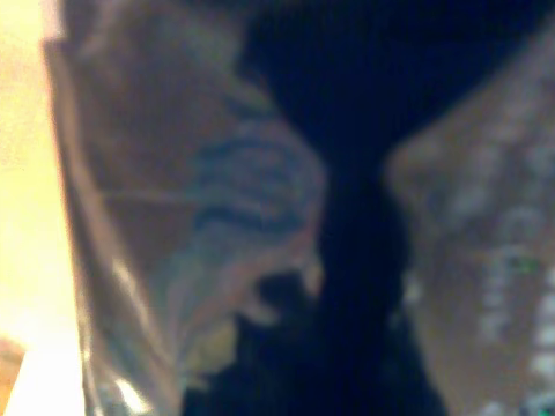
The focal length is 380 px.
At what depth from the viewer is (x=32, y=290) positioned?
1.296 feet

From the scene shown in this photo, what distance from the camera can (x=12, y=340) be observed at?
37.4 centimetres

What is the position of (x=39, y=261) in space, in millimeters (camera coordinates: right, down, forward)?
(-266, 60, 406)

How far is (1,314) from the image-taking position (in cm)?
37.8

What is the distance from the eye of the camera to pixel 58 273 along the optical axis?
1.340 feet

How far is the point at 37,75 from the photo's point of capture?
469 mm

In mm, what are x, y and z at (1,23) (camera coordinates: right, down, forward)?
(-362, -242, 473)

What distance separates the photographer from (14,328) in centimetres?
37.8

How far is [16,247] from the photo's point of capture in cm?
40.2

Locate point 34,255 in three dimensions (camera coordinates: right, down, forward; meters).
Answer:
(-0.272, 0.054, 0.405)

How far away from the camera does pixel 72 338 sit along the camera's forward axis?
0.393 metres

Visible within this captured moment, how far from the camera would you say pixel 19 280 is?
15.48 inches

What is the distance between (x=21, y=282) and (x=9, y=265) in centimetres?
2.3
